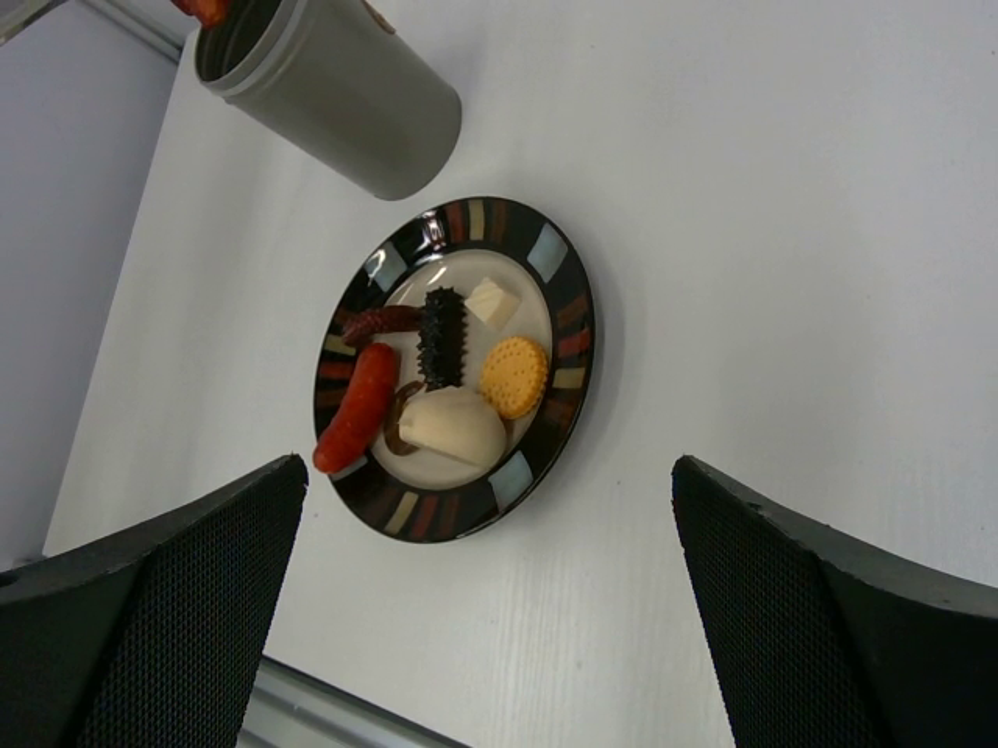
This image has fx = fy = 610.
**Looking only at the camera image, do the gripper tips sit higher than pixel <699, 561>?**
Yes.

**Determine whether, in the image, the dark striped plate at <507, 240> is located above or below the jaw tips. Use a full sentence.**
In the image, the dark striped plate at <507, 240> is above the jaw tips.

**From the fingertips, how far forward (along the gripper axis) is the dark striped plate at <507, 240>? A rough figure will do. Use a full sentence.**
The axial distance from the jaws to the dark striped plate at <507, 240> is 24 cm.

